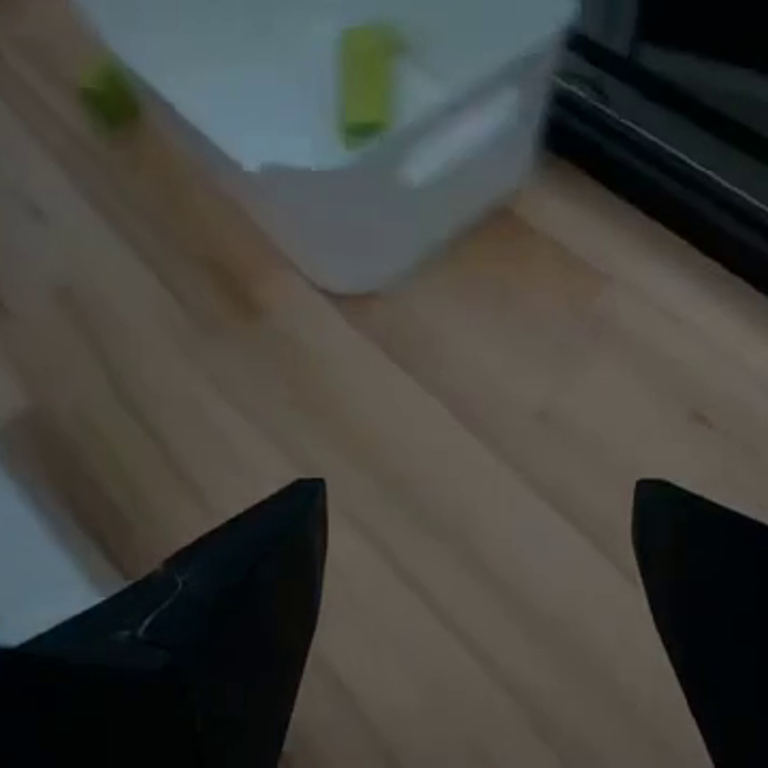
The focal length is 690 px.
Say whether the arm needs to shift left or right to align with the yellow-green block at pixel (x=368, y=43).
The answer is left.
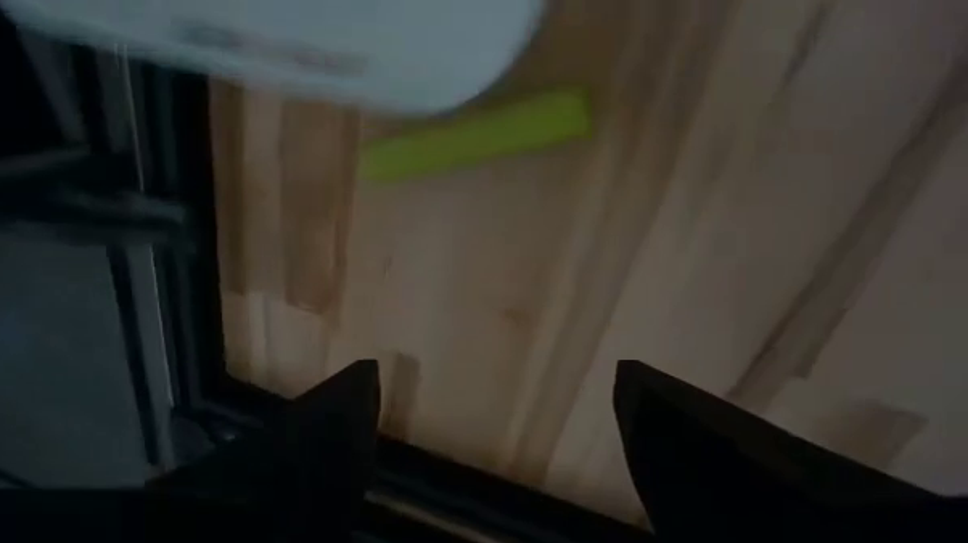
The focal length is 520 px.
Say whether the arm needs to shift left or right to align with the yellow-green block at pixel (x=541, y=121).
The answer is right.
